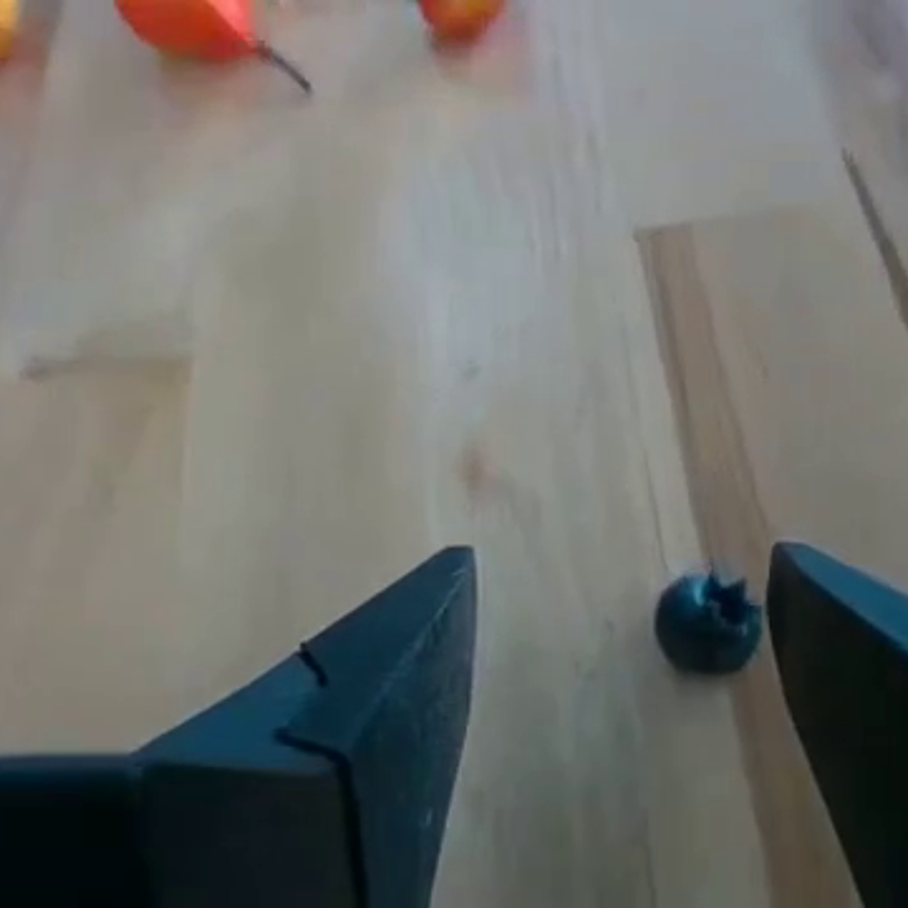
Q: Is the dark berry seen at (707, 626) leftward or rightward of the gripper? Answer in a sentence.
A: With the gripper as reference, the dark berry seen at (707, 626) sits to the right.
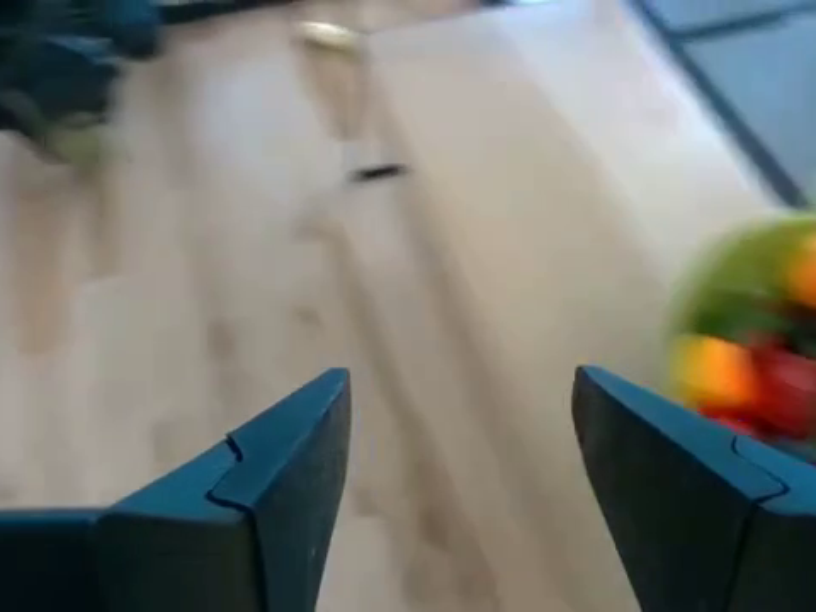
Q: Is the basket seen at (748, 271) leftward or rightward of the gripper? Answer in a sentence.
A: With the gripper as reference, the basket seen at (748, 271) sits to the right.
